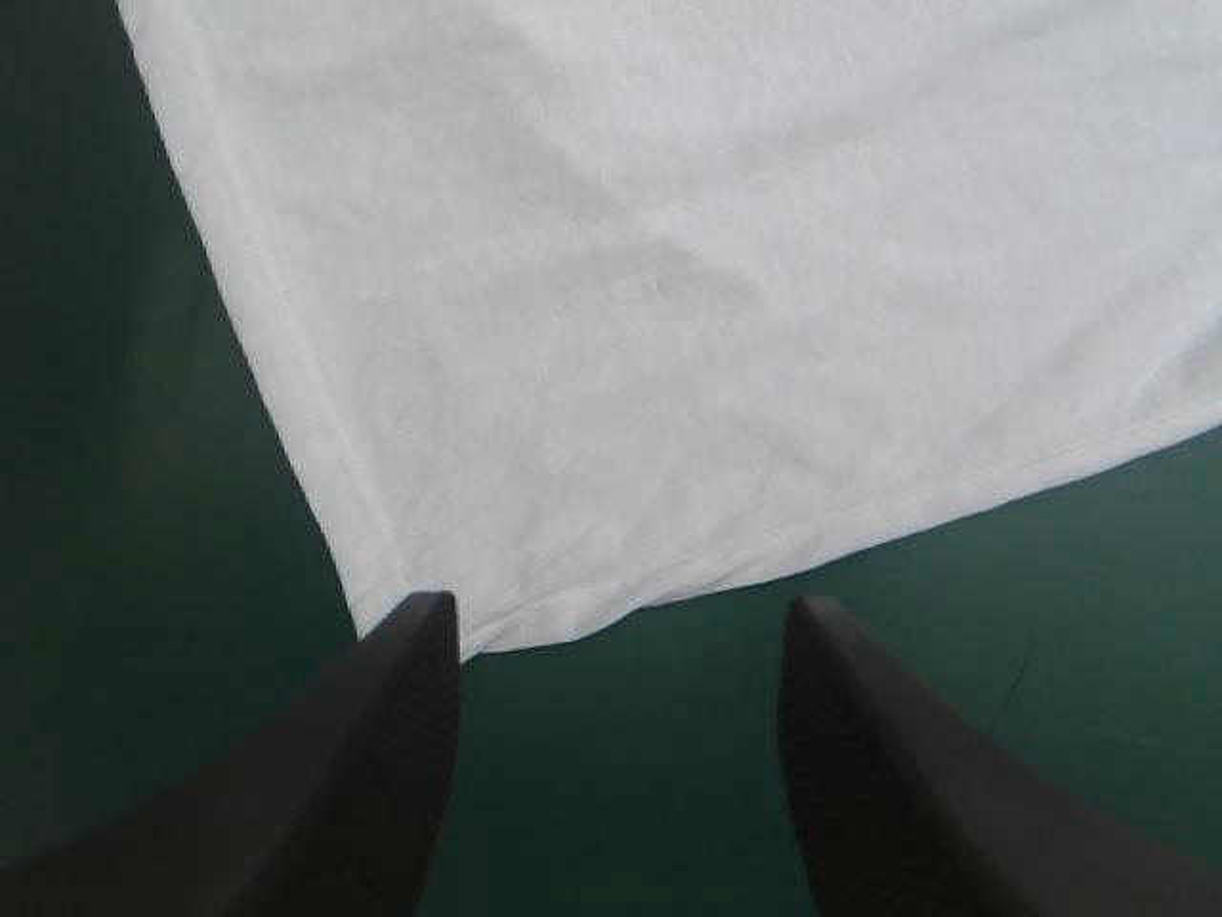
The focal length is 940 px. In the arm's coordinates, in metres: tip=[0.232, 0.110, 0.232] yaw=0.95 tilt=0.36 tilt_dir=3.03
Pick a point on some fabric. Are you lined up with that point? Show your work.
Fabric: pixel (634, 304)
Where the gripper would land: (705, 505)
Offset right in the picture: about -0.020 m
Offset up in the picture: about 0.056 m
Picture right, in the arm's axes = (cos(yaw), sin(yaw)) = (cos(0.95), sin(0.95)) = (0.582, 0.813)
Picture up, in the arm's axes = (-sin(yaw), cos(yaw)) = (-0.813, 0.582)
Move = offset right * picture right + offset up * picture up = -0.020 * (0.582, 0.813) + 0.056 * (-0.813, 0.582) = (-0.057, 0.016) m
Goal = tip + move = (0.232, 0.110) + (-0.057, 0.016) = (0.175, 0.126) m
Length of the move = sqrt((-0.057)^2 + 0.016^2) = 0.059 m
Lined up (within 0.02 m)? 0.059 >= 0.02, so no
